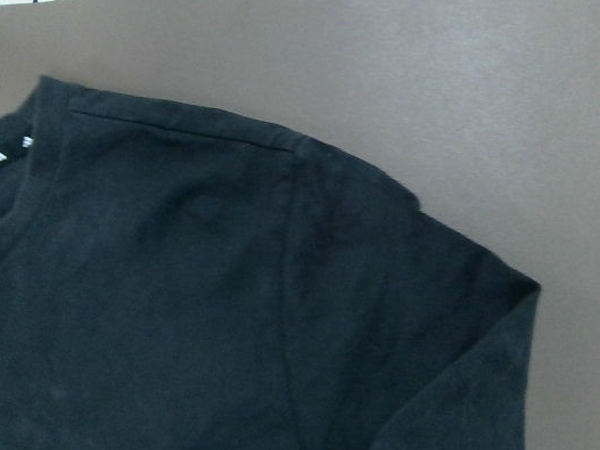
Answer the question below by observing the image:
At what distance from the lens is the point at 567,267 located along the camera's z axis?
22.8cm

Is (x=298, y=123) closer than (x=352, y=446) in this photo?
No

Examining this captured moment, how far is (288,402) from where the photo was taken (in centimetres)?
23.4

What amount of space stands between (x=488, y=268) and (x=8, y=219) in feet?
0.79

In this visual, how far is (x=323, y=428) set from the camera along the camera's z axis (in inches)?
8.98

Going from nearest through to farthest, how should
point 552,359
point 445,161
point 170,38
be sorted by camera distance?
point 552,359
point 445,161
point 170,38

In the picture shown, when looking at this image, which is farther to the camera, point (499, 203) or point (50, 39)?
point (50, 39)

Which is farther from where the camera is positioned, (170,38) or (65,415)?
(170,38)

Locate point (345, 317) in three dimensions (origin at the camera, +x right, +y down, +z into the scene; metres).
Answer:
(0.020, 0.041, 0.234)

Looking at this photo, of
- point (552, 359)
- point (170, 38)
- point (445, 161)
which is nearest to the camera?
point (552, 359)

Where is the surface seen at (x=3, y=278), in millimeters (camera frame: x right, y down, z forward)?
(-150, 27, 272)

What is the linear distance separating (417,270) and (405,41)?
0.12 m

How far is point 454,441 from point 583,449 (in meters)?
0.05

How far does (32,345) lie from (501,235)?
0.23 meters

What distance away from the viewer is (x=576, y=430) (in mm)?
213

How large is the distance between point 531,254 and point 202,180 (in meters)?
0.16

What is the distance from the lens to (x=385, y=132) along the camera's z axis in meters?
0.26

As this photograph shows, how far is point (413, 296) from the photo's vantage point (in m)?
0.23

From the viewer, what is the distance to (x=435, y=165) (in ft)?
0.81

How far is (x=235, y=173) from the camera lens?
264 mm

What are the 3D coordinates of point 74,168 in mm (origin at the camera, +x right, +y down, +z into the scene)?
(-117, -30, 278)

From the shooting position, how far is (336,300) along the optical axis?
0.23m

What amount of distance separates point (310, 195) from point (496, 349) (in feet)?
0.36
